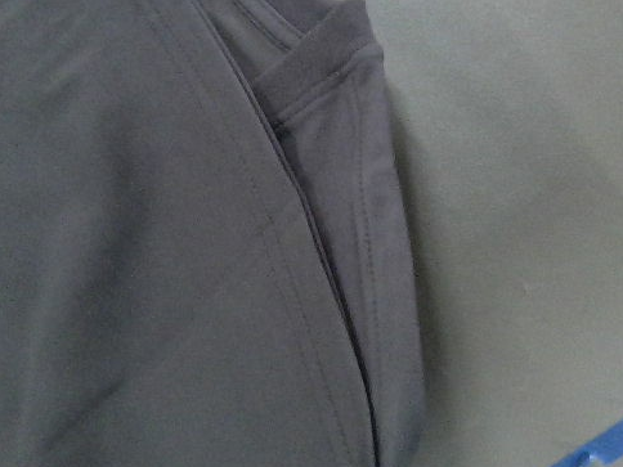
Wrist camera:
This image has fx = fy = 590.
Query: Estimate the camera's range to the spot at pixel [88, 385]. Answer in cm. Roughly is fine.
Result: 25 centimetres.
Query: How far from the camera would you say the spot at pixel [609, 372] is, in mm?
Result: 205 millimetres.
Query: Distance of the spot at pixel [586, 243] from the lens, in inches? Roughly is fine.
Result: 8 inches.
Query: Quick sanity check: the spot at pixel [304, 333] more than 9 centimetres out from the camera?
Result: Yes.
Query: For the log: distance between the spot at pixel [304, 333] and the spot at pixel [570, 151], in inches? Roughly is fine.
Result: 4 inches.
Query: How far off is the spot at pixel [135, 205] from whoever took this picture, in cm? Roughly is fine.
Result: 25 centimetres.
